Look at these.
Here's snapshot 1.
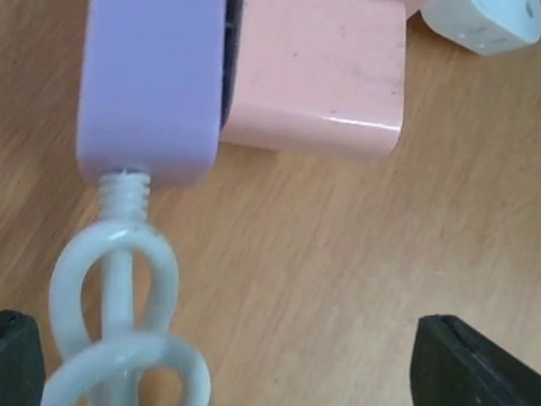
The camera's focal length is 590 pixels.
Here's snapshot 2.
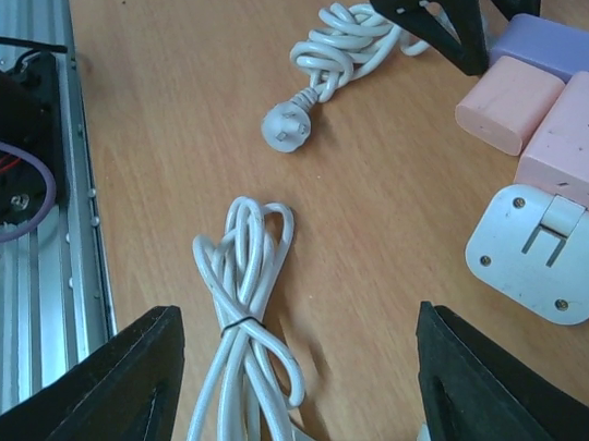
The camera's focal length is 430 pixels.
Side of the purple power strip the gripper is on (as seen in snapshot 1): right
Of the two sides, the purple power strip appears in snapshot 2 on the right.
